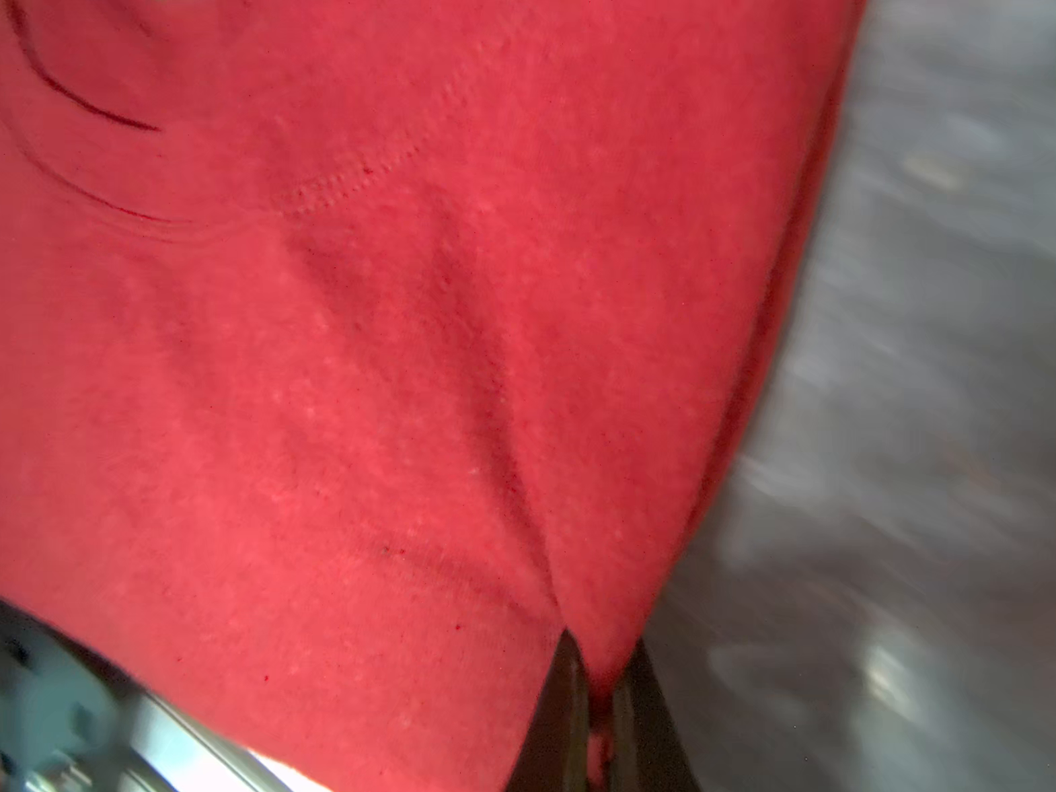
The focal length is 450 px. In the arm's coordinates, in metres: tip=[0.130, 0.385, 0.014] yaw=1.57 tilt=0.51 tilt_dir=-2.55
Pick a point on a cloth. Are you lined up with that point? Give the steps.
Cloth: pixel (376, 273)
Going straight down, the gripper lands at: (597, 656)
Offset right in the picture ~ -0.050 m
Offset up in the picture ~ 0.076 m
Picture right, in the arm's axes = (cos(yaw), sin(yaw)) = (cos(1.57), sin(1.57)) = (0.001, 1.000)
Picture up, in the arm's axes = (-sin(yaw), cos(yaw)) = (-1.000, 0.001)
Move = offset right * picture right + offset up * picture up = -0.050 * (0.001, 1.000) + 0.076 * (-1.000, 0.001) = (-0.076, -0.050) m
Goal = tip + move = (0.130, 0.385) + (-0.076, -0.050) = (0.054, 0.335) m
Length of the move = sqrt((-0.076)**2 + (-0.050)**2) = 0.091 m
Lined up (within 0.02 m)? 0.091 >= 0.02, so no
